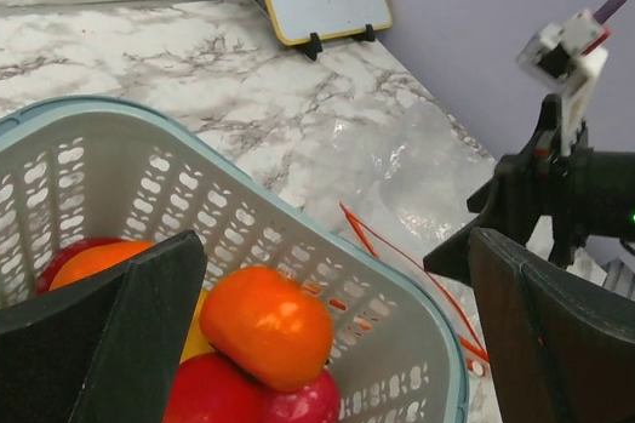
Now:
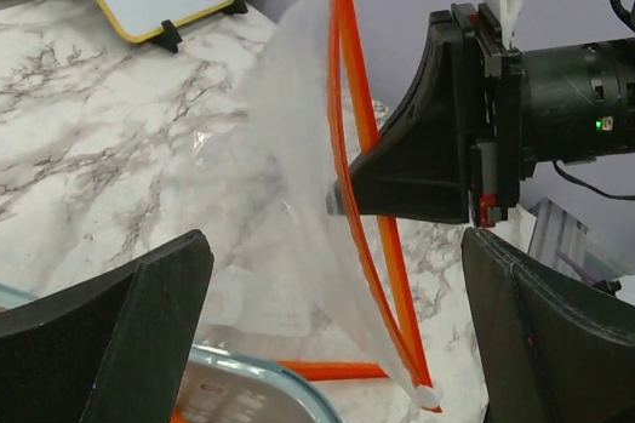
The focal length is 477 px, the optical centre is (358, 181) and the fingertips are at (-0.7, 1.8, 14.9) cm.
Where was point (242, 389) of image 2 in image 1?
[378, 293]
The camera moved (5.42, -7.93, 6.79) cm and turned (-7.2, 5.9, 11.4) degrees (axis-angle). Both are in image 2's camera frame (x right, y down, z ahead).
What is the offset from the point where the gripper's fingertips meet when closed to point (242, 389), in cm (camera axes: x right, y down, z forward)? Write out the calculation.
Same point in image 1: (378, 293)
Lens distortion: small
Corrected for the turn = (378, 293) rotated by (7.2, -5.9, -11.4) degrees = (345, 230)
Shift in y = 230 − 389 = -159 px
Pixels from centre = 230 − 181 = 49 px
Depth = (focal length × move down − pixels from centre × move ahead) / shift = (477 × (-7.93) − 49 × 6.79) / (-159) = (-3782.61 − 332.71) / (-159) = -4115.32 / (-159) = 25.9 cm
Right of the camera ≈ -6.3 cm
Down from the camera ≈ 11.4 cm
Offset = (right, down, depth) − fingertips = (-6.3, 11.4, 25.9) − (-0.7, 1.8, 14.9) = (-5.6, 9.6, 11.0) cm
Is that point where the fingertips would close? no
